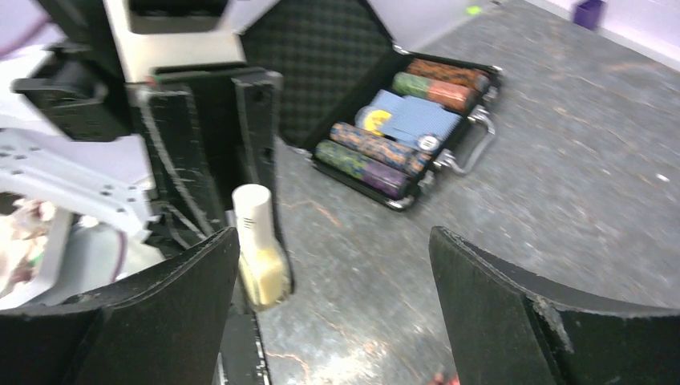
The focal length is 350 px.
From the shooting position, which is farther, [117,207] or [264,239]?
[117,207]

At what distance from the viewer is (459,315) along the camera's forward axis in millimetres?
110

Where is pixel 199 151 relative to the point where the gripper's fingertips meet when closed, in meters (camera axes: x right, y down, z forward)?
(-0.069, -0.038, 0.027)

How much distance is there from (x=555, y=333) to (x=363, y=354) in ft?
1.319

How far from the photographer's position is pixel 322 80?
0.623m

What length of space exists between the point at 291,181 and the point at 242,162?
43.0cm

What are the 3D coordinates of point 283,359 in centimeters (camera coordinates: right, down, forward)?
(-7.2, 21.9, 45.6)

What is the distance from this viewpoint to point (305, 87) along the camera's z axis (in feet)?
1.997

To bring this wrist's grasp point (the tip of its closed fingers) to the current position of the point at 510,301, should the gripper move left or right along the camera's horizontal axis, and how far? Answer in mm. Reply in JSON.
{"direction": "right", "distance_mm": 41}

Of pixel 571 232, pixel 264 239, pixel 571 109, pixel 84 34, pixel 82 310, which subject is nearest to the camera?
pixel 82 310

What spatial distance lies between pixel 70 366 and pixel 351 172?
0.500 m

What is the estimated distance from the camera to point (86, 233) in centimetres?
75.4

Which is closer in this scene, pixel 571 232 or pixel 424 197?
pixel 571 232

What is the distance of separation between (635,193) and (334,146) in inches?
16.16

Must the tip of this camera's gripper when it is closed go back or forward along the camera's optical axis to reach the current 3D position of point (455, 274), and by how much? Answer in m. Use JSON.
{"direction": "back", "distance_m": 0.036}

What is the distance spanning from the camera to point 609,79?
52.1cm

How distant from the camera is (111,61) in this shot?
0.764 feet

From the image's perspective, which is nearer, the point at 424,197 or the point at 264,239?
the point at 264,239

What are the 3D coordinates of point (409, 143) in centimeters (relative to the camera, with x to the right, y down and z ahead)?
(11.3, -8.0, 55.0)

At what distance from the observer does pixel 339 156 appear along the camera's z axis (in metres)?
0.563

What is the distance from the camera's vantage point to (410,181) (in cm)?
49.8

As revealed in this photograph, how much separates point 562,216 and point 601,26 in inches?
15.26

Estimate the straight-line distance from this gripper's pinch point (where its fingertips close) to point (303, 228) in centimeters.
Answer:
42.0

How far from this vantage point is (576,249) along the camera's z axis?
408mm

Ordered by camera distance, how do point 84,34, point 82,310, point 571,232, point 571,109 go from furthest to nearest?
point 571,109 > point 571,232 > point 84,34 > point 82,310

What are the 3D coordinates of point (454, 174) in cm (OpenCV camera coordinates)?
(17.5, -2.9, 52.2)

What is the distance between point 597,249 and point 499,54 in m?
0.394
